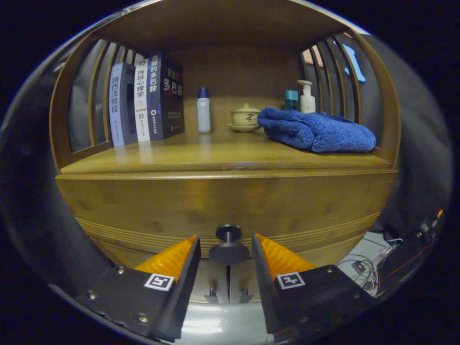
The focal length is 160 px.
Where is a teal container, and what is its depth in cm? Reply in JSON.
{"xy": [291, 101], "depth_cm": 34.6}
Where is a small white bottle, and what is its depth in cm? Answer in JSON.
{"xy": [203, 120], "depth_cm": 35.5}
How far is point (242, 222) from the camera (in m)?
0.152
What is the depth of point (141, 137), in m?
0.311
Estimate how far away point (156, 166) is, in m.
0.144
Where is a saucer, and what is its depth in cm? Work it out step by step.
Pixel: (240, 128)
Edge pixels: (229, 127), (257, 128)
Size in pixels = √((257 − 229)² + (128 − 127)²) = 28 px
Real size ≈ 6.8 cm
Distance from the camera = focal length × real size ÷ size in pixels = 160 × 6.8 ÷ 28 = 38.9 cm
